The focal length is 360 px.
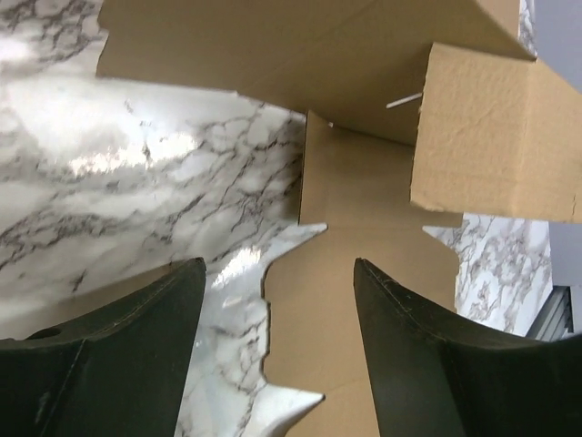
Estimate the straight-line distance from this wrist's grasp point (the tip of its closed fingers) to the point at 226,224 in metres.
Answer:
0.034

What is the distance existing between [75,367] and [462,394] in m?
0.066

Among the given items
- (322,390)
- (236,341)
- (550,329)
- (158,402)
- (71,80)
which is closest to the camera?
(158,402)

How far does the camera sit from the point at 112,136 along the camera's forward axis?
131 mm

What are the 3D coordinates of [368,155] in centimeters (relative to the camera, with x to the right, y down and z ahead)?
(4.8, -4.3, 22.8)

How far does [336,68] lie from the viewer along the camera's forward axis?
0.141 metres

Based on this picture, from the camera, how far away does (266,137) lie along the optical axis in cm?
18.0

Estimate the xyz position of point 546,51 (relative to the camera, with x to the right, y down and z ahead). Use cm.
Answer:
(37.5, -25.3, 52.1)

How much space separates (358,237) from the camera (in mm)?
232

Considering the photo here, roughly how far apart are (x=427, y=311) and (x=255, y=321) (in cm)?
10.6

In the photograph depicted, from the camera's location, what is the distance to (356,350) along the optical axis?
0.763ft

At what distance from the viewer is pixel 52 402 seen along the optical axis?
5.8 centimetres

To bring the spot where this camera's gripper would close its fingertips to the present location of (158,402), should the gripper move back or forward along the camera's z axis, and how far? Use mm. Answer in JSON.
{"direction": "back", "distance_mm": 50}

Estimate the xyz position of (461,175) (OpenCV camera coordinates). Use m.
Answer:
(0.061, -0.017, 0.128)

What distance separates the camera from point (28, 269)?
0.115 m

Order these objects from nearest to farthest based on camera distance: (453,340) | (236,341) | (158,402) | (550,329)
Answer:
(453,340) → (158,402) → (236,341) → (550,329)

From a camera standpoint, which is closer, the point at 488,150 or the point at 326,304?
the point at 488,150

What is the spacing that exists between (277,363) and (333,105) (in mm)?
136

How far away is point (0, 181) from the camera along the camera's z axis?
11.0 cm

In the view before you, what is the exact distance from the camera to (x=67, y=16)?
0.121 meters

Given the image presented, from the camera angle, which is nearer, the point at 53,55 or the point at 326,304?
the point at 53,55

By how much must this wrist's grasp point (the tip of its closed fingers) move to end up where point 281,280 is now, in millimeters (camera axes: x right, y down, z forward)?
(0, 12, 39)

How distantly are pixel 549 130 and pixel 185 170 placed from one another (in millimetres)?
151

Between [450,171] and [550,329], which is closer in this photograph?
[450,171]

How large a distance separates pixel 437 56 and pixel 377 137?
0.105 m

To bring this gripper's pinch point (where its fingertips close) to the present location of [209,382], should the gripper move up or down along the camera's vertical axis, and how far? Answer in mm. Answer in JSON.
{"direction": "down", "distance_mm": 54}

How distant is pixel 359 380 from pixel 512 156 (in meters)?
0.170
